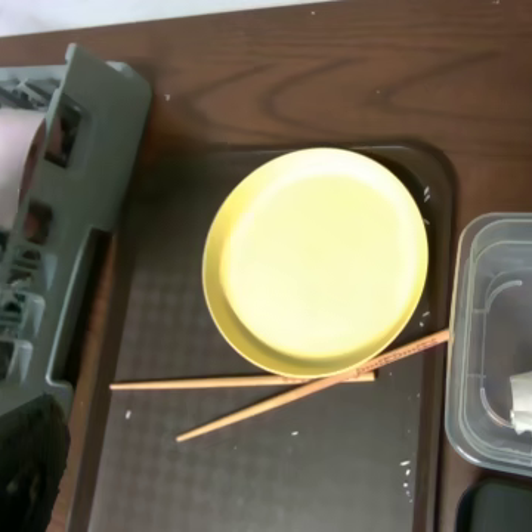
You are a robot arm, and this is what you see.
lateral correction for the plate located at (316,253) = Right
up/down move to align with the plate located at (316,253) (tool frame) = 0.085 m down
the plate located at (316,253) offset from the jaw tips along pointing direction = 0.291 m
